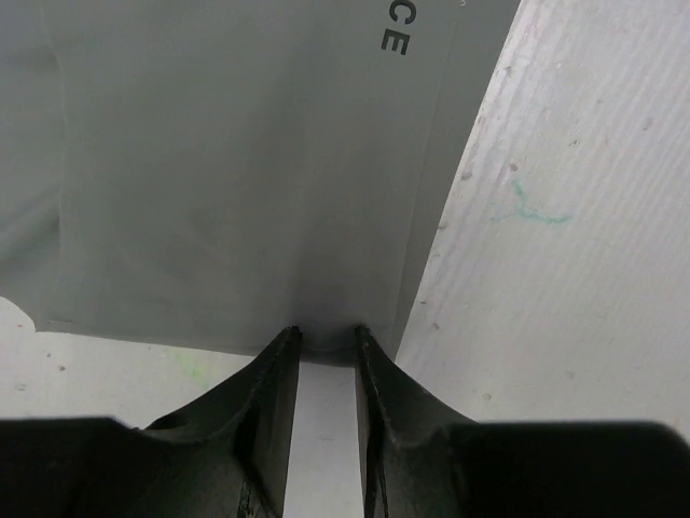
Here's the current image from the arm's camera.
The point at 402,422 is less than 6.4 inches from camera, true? yes
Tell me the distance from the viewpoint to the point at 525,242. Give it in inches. Looks like 5.6 inches.
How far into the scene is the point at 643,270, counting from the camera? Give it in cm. I'd estimate 14.6 centimetres.
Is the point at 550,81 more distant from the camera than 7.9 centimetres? yes
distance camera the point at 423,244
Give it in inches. 5.6 inches from the camera.
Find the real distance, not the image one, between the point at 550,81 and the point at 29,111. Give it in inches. 6.3 inches or so.
